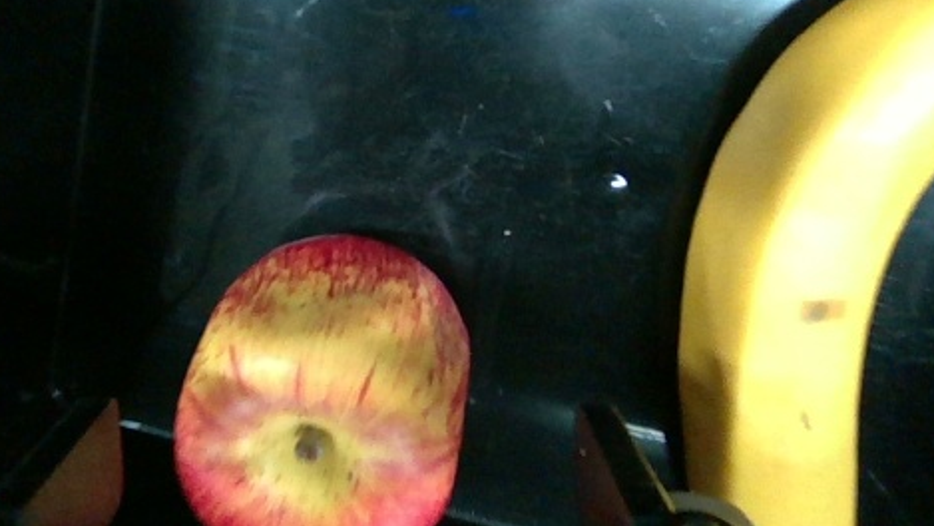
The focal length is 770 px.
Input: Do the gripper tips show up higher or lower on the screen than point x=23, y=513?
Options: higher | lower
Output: higher
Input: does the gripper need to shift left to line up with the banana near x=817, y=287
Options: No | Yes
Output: No
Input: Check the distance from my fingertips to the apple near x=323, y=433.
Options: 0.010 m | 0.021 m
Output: 0.010 m
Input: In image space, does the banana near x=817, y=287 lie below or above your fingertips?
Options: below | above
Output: above
